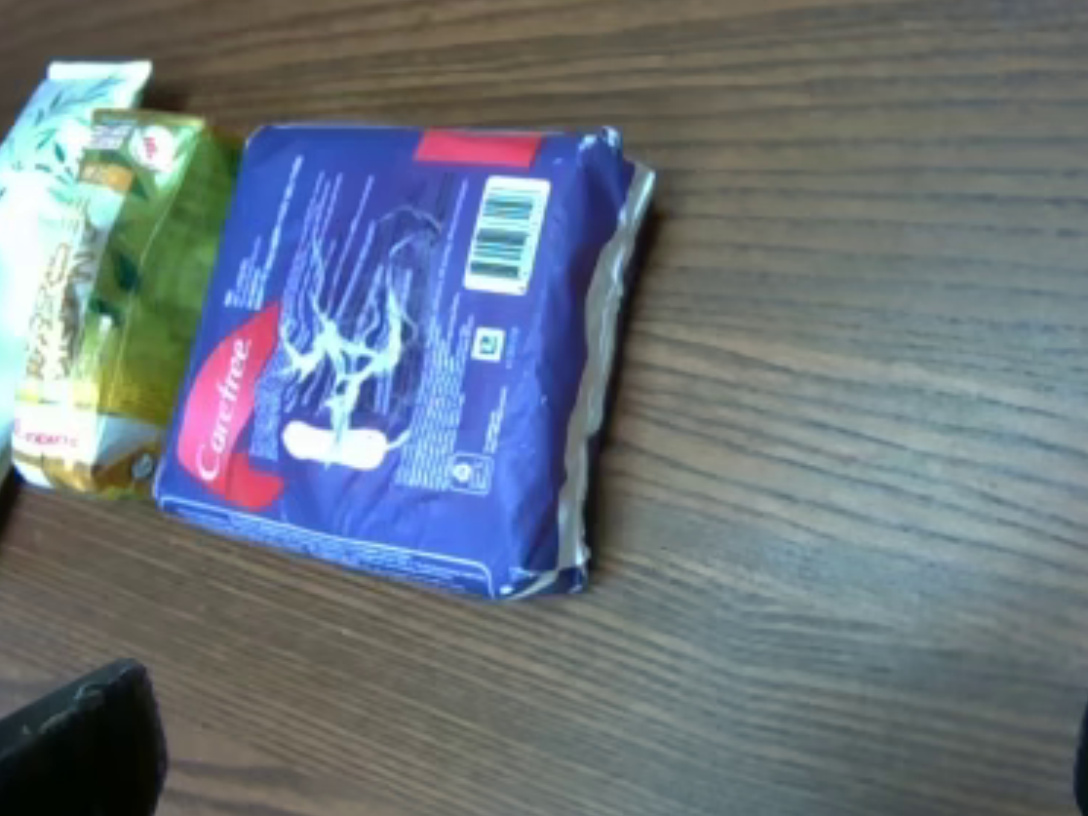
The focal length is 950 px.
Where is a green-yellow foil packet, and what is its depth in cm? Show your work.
Location: (133, 252)
Edges: (70, 489), (169, 116)
Apparent size = √((169 − 70)² + (489 − 116)²) = 386 px
True size ≈ 12.8 cm
Depth = focal length × true size / apparent size = 950 × 12.8 / 386 = 31.5 cm
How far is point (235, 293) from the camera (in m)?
0.282
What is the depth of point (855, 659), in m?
0.258
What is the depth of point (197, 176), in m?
0.324
